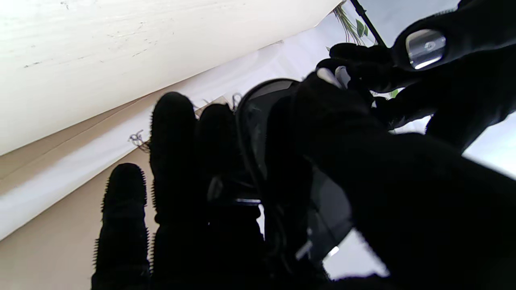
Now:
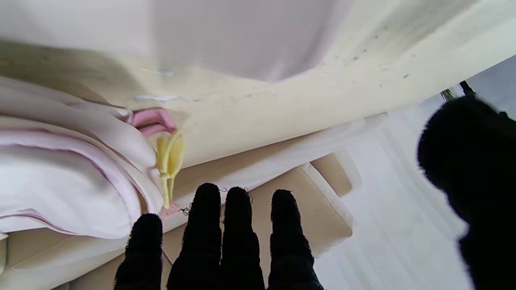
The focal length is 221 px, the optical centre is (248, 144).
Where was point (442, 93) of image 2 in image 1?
[335, 14]
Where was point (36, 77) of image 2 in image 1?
out of view
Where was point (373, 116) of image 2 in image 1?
[267, 46]
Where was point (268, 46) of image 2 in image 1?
out of view
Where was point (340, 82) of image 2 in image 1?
out of view
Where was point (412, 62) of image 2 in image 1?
out of view
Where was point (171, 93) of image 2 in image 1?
out of view
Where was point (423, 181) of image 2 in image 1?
hidden
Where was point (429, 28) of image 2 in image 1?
out of view
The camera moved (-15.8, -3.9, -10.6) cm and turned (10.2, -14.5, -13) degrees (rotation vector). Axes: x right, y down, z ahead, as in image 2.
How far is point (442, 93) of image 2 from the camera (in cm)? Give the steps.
Match in image 1: (335, 14)
Lens distortion: small
Corrected for the turn = (335, 14) rotated by (-10.2, 14.5, 13) degrees = (424, 77)
Disparity in x = 424 - 442 = -18 px
Pixels from centre = 424 - 248 = 176 px
Depth = (focal length × move right - pixels from centre × move ahead) / disparity = (221 × (-15.8) - 176 × (-10.6)) / (-18) = (-3491.8 - (-1865.6)) / (-18) = -1626.2 / (-18) = 90.3 cm
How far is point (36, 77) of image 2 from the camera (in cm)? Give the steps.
Match in image 1: out of view, so can't triangulate
Estimated depth ≈ 12.2 cm
